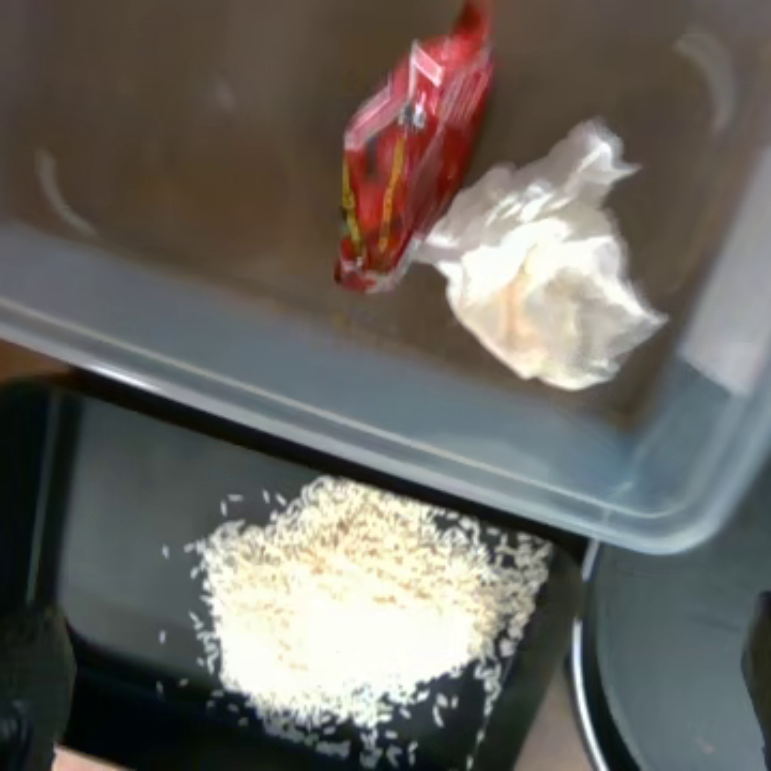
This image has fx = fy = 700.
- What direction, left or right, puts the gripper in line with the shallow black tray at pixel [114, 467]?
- Left.
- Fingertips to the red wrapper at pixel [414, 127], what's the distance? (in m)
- ~0.192 m.
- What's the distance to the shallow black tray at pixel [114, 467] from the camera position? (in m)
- ~0.340 m.
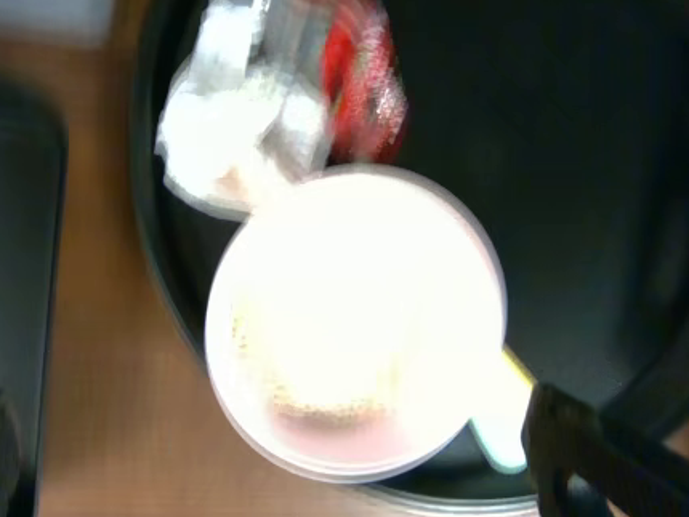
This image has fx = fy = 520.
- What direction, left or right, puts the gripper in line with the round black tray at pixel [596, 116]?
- Right.
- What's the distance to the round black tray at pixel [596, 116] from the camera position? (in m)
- ~0.292 m.
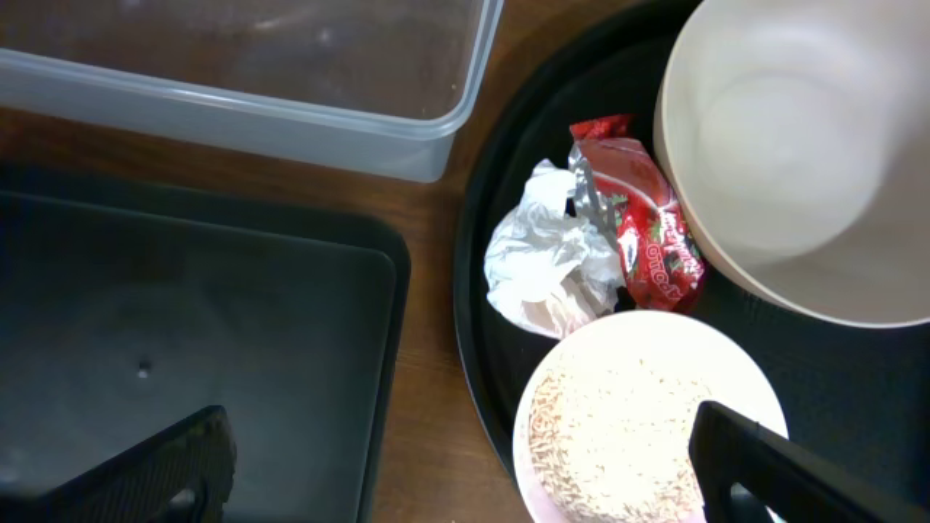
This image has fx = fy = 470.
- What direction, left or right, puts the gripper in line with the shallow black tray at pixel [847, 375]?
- Right.
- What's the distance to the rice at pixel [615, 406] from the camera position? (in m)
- ~0.220 m.
